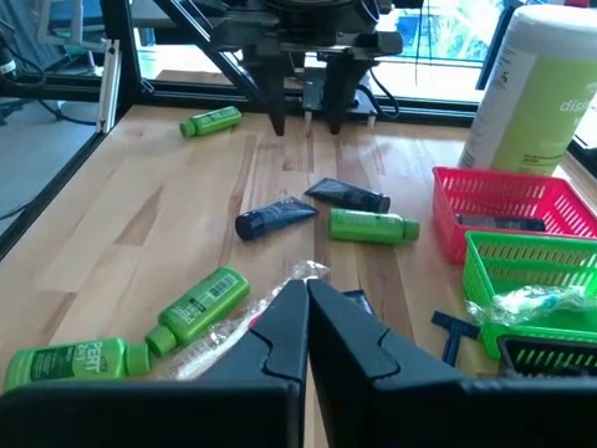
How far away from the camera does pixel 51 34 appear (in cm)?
207.6

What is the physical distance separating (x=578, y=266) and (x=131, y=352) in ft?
1.356

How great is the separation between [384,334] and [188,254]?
0.363 metres

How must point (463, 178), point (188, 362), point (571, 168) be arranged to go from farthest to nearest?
point (571, 168), point (463, 178), point (188, 362)

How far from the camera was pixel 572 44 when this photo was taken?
397mm

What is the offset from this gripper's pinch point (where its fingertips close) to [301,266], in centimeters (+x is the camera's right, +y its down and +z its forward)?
(-0.1, 2.5, 29.8)

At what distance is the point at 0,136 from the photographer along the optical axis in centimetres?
208.7

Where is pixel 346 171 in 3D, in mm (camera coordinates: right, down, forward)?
(66, -73, 565)

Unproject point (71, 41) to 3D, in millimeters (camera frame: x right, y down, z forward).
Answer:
(-1218, -978, 2068)

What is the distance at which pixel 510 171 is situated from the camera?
483mm

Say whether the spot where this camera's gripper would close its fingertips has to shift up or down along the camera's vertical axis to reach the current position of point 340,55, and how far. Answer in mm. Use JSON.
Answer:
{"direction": "up", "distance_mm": 183}

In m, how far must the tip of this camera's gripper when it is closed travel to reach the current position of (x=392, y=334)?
0.038

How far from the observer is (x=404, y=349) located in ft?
0.222

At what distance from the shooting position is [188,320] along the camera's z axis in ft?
1.051

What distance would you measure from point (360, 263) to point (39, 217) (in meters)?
0.361

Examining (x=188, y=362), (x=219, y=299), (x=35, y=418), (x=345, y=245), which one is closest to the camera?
(x=35, y=418)

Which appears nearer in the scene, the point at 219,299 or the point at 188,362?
the point at 188,362

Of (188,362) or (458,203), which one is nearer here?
(188,362)

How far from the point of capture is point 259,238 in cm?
44.0

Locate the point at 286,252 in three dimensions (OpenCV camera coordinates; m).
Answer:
(-0.013, 0.030, 0.427)

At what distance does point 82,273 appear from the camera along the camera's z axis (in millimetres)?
377

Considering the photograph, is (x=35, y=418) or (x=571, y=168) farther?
(x=571, y=168)

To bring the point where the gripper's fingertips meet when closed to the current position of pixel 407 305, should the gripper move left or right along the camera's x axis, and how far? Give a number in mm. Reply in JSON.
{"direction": "right", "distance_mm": 98}

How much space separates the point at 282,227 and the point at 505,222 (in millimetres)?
253

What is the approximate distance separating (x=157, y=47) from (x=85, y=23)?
151.3 cm

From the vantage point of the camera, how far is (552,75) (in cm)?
41.5

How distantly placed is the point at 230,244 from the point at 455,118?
1.563 feet
